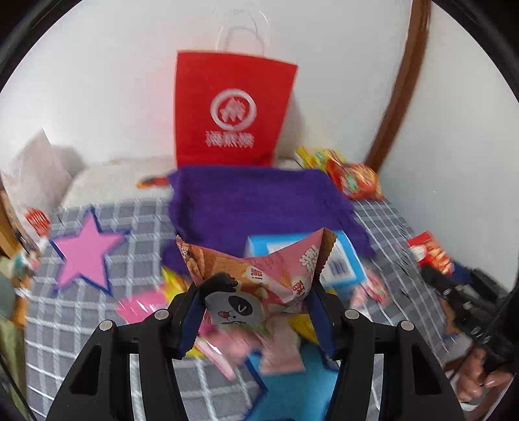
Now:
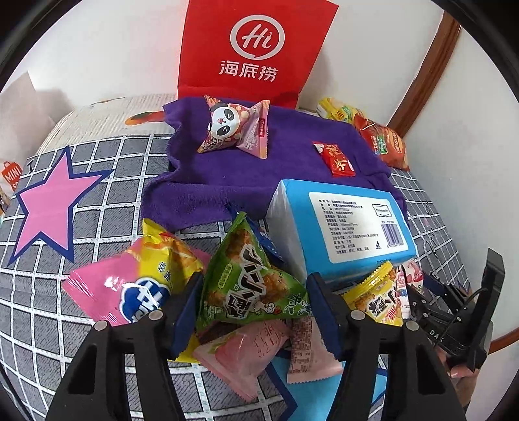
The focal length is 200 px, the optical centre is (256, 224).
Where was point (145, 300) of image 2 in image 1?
hidden
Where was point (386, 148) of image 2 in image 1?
[356, 184]
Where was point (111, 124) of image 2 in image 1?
[124, 185]
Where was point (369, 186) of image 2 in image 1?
[334, 225]
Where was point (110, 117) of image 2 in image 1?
[122, 178]
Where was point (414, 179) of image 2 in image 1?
[388, 205]
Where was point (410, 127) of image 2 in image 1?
[387, 155]
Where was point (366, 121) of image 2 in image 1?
[336, 164]
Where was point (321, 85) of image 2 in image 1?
[297, 133]
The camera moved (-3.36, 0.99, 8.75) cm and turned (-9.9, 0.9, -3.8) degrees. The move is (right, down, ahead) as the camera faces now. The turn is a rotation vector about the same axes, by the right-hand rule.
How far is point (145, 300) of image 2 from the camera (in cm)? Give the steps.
Same point in image 1: hidden, so can't triangulate
Depth ≈ 8.8 cm
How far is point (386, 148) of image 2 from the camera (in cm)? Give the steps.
Same point in image 1: (356, 184)
Lens distortion: too large to triangulate
Depth ≈ 35.2 cm
